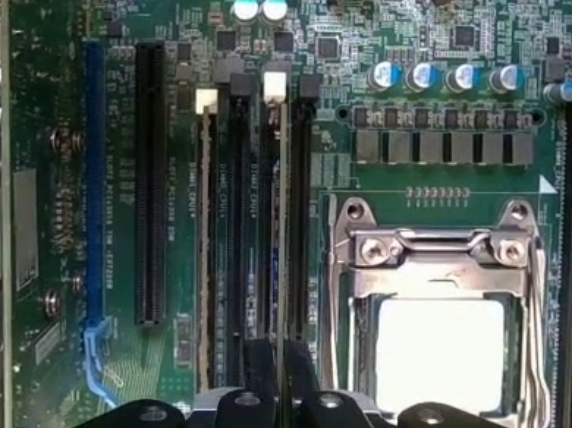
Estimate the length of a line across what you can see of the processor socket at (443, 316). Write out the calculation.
True size: about 7.3 cm
Edges: (326, 314), (542, 318)
Apparent size = sqrt((542 - 326)^2 + (318 - 314)^2) = 216 px
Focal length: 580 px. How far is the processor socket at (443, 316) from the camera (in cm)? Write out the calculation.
Depth = focal length * true size / apparent size = 580 * 7.3 / 216 = 19.6 cm
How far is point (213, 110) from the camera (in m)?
0.171
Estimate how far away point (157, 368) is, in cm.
19.3
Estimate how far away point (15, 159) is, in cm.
12.3
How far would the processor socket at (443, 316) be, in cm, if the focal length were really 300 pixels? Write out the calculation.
Depth = focal length * true size / apparent size = 300 * 7.3 / 216 = 10.1 cm
